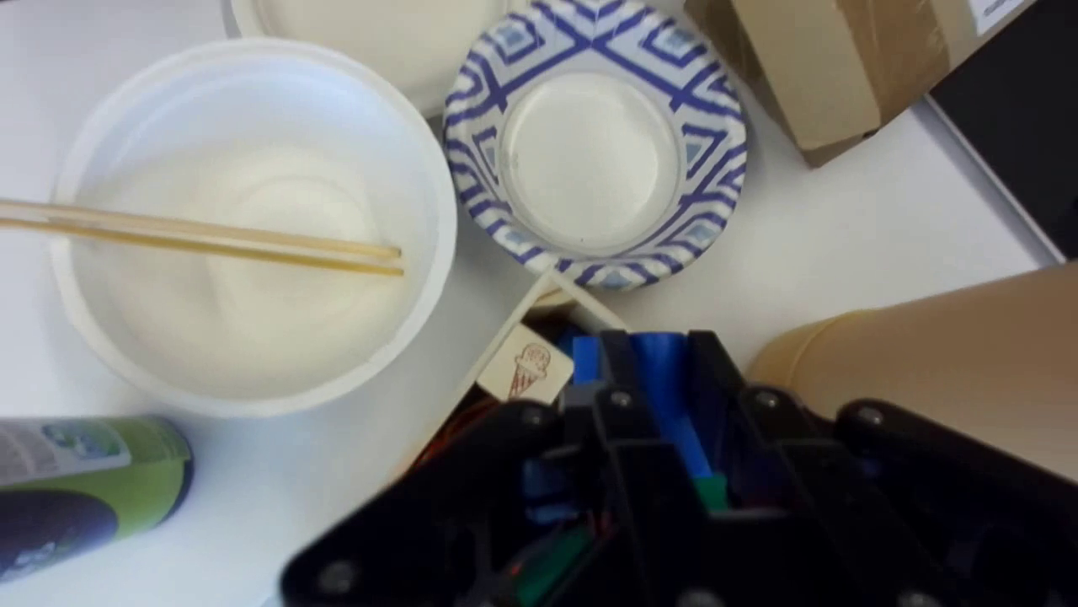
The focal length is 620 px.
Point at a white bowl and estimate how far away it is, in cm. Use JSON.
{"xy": [256, 136], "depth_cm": 28.8}
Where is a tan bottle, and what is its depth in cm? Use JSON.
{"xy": [963, 355], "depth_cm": 19.9}
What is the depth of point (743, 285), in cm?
34.8
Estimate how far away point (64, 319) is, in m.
0.294
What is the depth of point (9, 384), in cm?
28.7
